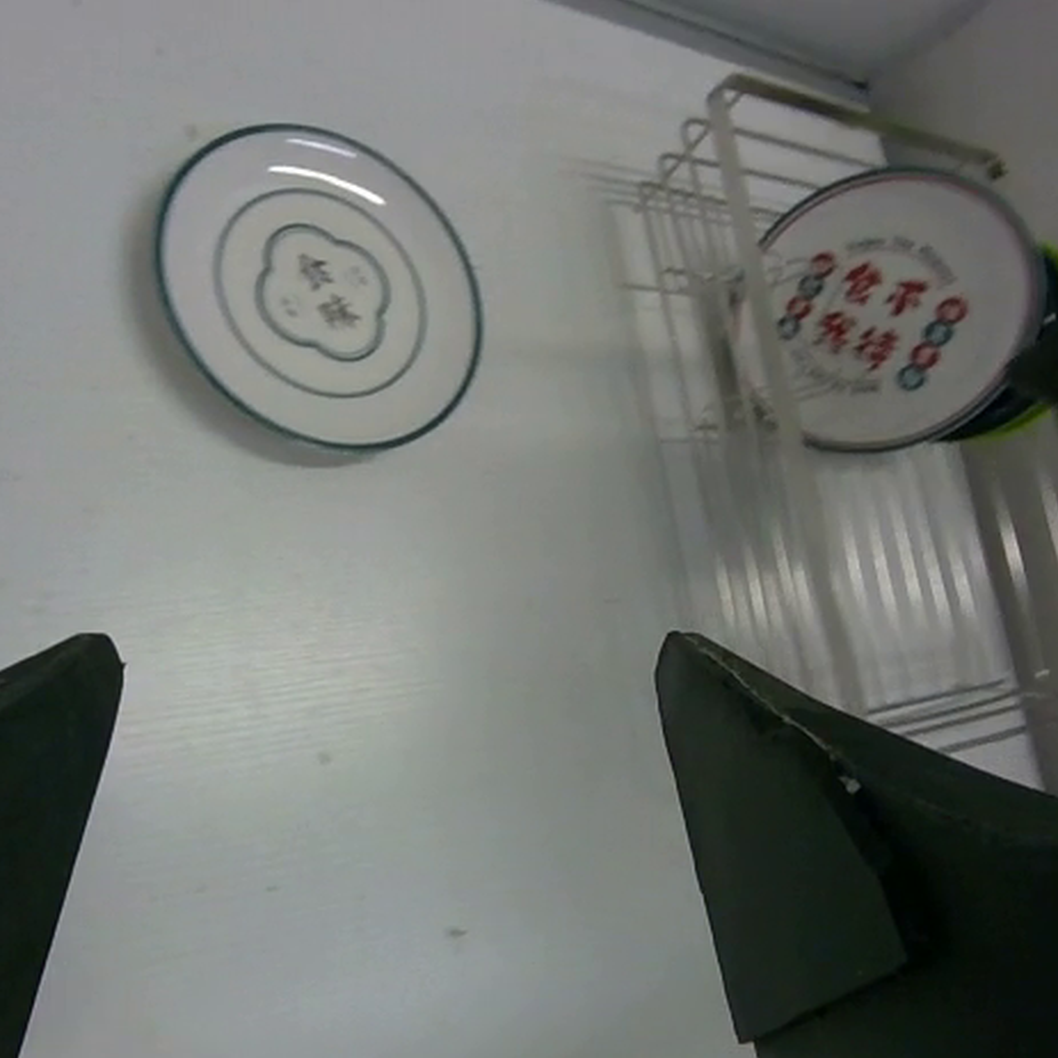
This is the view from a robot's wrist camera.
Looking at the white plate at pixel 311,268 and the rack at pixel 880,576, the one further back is the rack.
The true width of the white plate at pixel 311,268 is 177 mm.
